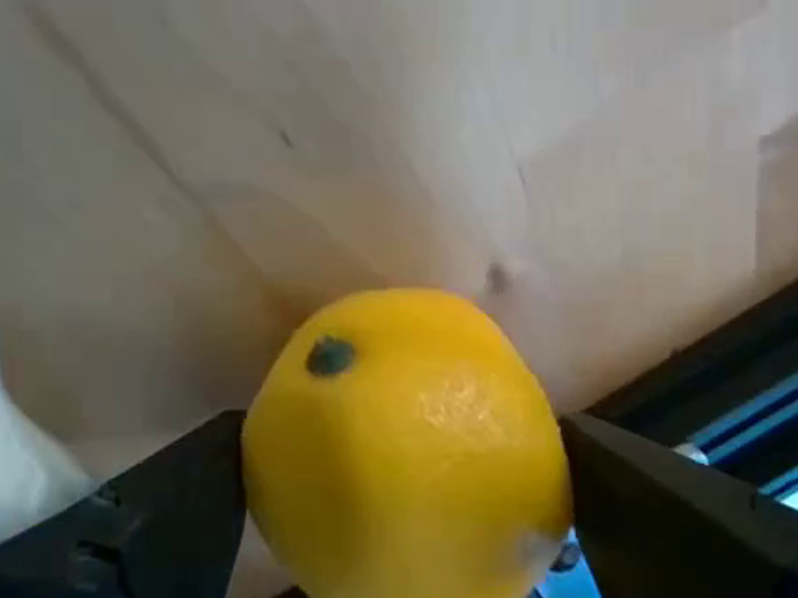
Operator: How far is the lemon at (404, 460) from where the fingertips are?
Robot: Approximately 0.030 m
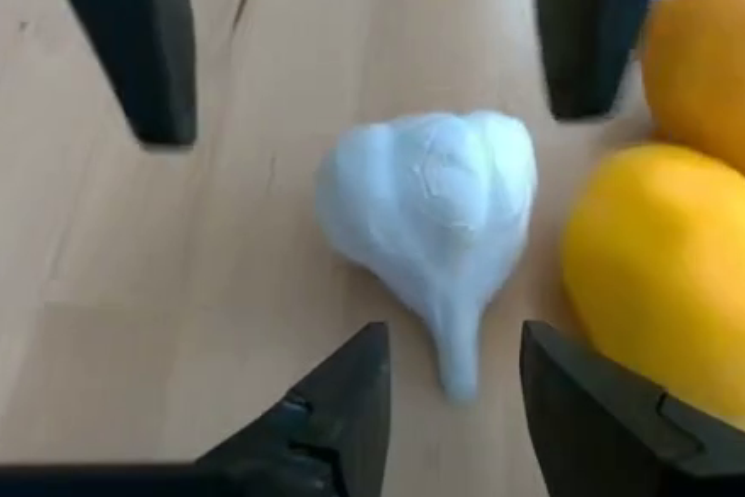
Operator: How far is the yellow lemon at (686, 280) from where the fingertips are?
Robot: Approximately 0.056 m
